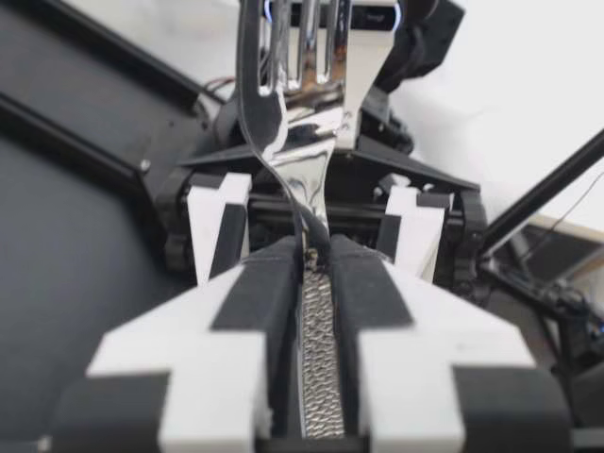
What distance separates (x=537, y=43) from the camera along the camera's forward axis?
28.02 inches

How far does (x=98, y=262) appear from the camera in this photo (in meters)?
0.497

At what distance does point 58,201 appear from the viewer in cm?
51.1

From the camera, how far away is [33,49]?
1.931 ft

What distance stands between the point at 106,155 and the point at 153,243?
92 mm

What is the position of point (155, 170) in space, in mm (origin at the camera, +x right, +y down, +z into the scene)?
(-151, -48, 552)

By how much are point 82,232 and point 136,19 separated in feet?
1.078

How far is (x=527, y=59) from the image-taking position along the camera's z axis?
72.2 cm

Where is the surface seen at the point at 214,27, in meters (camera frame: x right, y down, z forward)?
(-0.138, -0.254, 0.782)

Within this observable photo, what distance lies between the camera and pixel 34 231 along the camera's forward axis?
48.3cm

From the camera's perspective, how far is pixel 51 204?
1.658 feet

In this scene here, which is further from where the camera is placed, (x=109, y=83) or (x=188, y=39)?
(x=188, y=39)

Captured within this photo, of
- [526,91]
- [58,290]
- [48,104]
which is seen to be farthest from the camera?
[526,91]

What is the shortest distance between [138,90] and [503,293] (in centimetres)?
50.7

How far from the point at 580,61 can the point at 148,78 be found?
19.51 inches

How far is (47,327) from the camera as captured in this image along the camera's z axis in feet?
1.458

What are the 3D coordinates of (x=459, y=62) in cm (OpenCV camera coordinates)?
(17.2, -19.9, 74.8)

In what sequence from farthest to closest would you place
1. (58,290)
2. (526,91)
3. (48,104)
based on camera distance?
(526,91) > (48,104) > (58,290)

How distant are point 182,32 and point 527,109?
440mm

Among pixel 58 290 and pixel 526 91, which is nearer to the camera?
pixel 58 290

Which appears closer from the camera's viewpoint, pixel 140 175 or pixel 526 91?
pixel 140 175

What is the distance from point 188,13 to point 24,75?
0.872 feet

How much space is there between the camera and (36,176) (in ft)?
1.683
